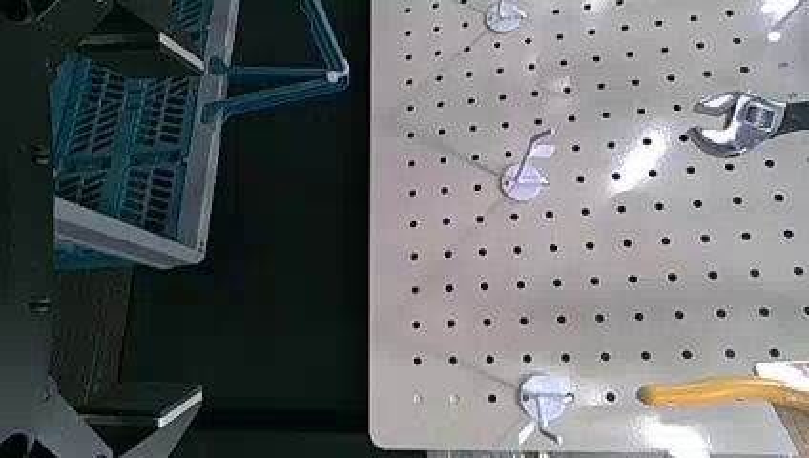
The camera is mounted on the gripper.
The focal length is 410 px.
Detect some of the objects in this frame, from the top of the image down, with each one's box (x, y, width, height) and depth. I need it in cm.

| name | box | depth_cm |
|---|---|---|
| white pegboard | [370, 0, 439, 454] | 34.9 |
| blue plastic crate | [52, 0, 160, 269] | 33.8 |
| adjustable wrench | [689, 92, 120, 66] | 25.0 |
| white hook | [500, 128, 55, 74] | 35.3 |
| yellow handled tool | [637, 361, 172, 51] | 21.6 |
| white hook | [519, 374, 55, 71] | 30.8 |

